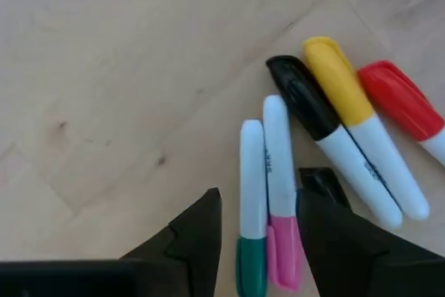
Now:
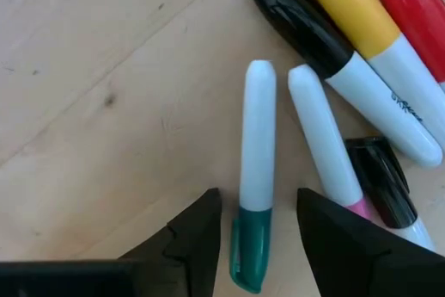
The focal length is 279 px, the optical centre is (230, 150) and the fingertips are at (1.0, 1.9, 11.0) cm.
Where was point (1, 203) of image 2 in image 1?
[76, 241]
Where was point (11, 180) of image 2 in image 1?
[84, 223]
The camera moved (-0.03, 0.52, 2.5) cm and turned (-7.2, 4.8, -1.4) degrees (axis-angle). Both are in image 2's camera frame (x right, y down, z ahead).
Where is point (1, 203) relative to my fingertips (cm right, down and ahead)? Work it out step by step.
In image 1: (76, 241)
Lens distortion: small
Corrected for the turn = (76, 241) rotated by (7.2, -4.8, 1.4) degrees = (48, 203)
Shift in x = 48 - 1 = 47 px
Pixels from centre = 48 - 230 = -182 px
Depth = (focal length × move right - pixels from centre × move ahead) / shift = (279 × (-0.03) - (-182) × 2.5) / 47 = (-8.37 - (-455)) / 47 = 446.63 / 47 = 9.5 cm
Right of the camera = (x - centre x) × depth / focal length = (1 - 230) × 9.5 / 279 = -7.8 cm
Down from the camera = (y - centre y) × depth / focal length = (203 - 150) × 9.5 / 279 = 1.8 cm
From the fingertips = (right, down, depth) - fingertips = (-7.8, 1.8, 9.5) - (1.0, 1.9, 11.0) = (-8.8, -0.1, -1.5) cm
Would closing now pinch that exact spot? no
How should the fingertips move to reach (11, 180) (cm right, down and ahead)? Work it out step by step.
In image 1: (84, 223)
Lens distortion: small
Corrected for the turn = (84, 223) rotated by (7.2, -4.8, 1.4) degrees = (55, 185)
Shift in x = 55 - 11 = 44 px
Pixels from centre = 55 - 230 = -175 px
Depth = (focal length × move right - pixels from centre × move ahead) / shift = (279 × (-0.03) - (-175) × 2.5) / 44 = (-8.37 - (-437.5)) / 44 = 429.13 / 44 = 9.8 cm
Right of the camera = (x - centre x) × depth / focal length = (11 - 230) × 9.8 / 279 = -7.7 cm
Down from the camera = (y - centre y) × depth / focal length = (180 - 150) × 9.8 / 279 = 1.1 cm
From the fingertips = (right, down, depth) - fingertips = (-7.7, 1.1, 9.8) - (1.0, 1.9, 11.0) = (-8.7, -0.8, -1.2) cm
Would closing now pinch that exact spot? no
